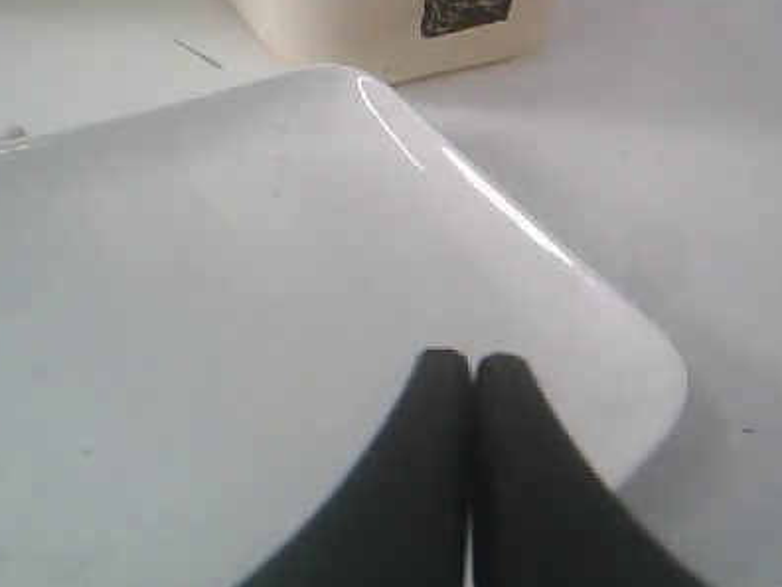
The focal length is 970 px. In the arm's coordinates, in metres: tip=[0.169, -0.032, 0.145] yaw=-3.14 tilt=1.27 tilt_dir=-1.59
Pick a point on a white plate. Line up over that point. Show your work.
White plate: pixel (141, 315)
Spot straight below the gripper: below the picture
Gap right in the picture ≈ -0.104 m
Gap up in the picture ≈ 0.165 m
Picture right, in the arm's axes = (cos(yaw), sin(yaw)) = (cos(-3.14), sin(-3.14)) = (-1.000, -0.002)
Picture up, in the arm's axes = (-sin(yaw), cos(yaw)) = (0.002, -1.000)
Move = gap right × picture right + gap up × picture up = -0.104 × (-1.000, -0.002) + 0.165 × (0.002, -1.000) = (0.104, -0.165) m
Target = tip + move = (0.169, -0.032) + (0.104, -0.165) = (0.273, -0.197) m
Distance to move = √(0.104² + (-0.165)²) = 0.195 m
Lined up before the move (within 0.02 m)? 0.195 ≥ 0.02, so no
